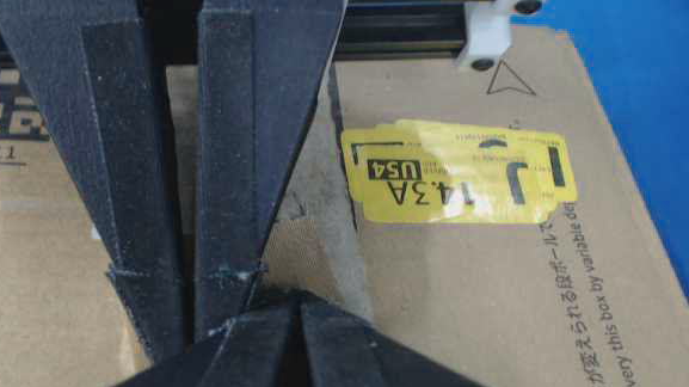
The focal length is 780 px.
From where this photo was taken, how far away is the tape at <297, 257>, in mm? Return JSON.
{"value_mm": 177}
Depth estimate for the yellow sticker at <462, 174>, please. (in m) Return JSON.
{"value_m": 0.198}
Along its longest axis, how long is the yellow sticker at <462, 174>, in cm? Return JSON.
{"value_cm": 6.1}
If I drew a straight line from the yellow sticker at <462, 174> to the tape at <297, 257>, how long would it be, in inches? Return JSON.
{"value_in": 2.0}
